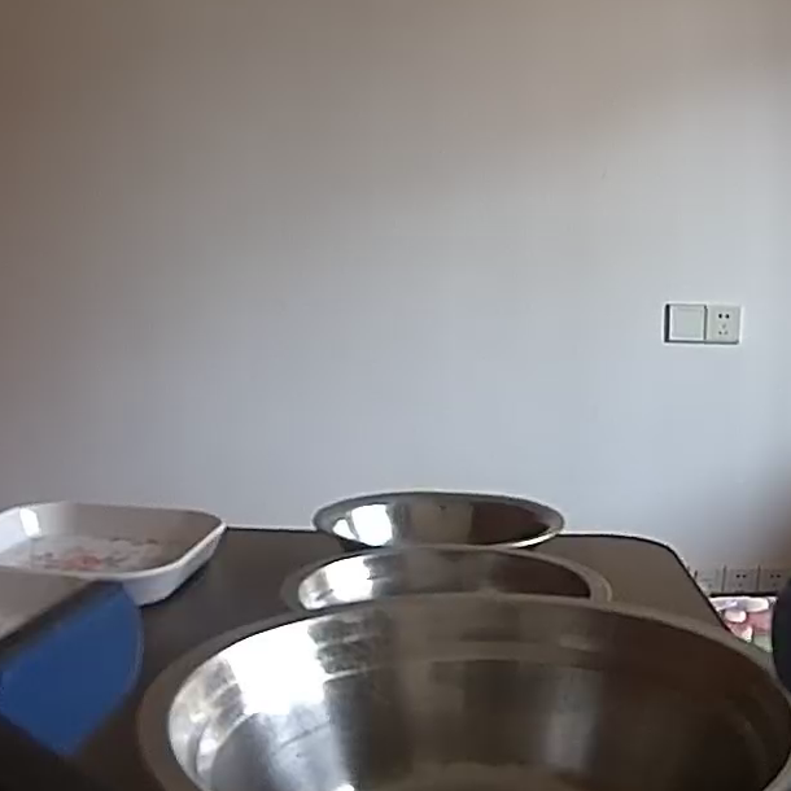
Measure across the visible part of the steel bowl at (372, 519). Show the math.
Actual size ≈ 12.8 cm
Edges: (313, 519), (563, 519)
Size in the image = 563 - 313 = 250 px
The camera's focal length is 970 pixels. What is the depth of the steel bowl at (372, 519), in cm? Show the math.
Depth = focal length * actual size / size in the image = 970 * 12.8 / 250 = 49.7 cm
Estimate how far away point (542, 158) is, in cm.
192.9
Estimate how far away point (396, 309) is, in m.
1.96
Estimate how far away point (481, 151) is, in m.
1.93
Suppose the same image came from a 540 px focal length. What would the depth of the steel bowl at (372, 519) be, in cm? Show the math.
Depth = focal length * actual size / size in the image = 540 * 12.8 / 250 = 27.6 cm
